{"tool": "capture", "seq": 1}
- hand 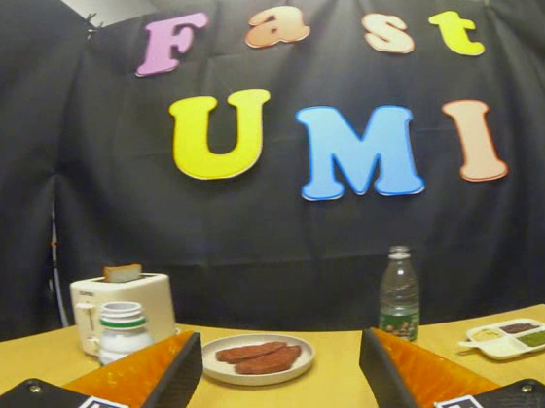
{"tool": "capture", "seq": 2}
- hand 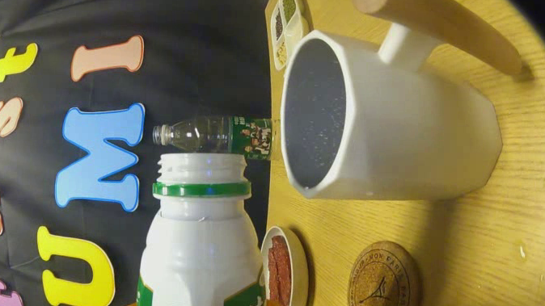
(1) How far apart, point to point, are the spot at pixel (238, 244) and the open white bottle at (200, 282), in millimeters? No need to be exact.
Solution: 22
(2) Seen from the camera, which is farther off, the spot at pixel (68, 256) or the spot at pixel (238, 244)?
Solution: spot at pixel (68, 256)
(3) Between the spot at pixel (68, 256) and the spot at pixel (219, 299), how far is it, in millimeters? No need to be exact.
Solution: 825
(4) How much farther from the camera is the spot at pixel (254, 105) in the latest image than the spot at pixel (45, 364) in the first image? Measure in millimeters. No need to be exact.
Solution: 365
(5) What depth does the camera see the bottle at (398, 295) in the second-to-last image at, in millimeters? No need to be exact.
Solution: 406
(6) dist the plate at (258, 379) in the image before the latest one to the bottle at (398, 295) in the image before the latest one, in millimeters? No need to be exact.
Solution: 242
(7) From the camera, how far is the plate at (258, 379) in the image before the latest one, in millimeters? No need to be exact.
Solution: 387
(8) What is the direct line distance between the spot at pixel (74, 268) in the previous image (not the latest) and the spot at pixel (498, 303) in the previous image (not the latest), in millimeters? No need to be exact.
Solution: 1267
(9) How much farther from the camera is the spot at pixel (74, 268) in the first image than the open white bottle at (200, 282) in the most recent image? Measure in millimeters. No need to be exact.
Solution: 783
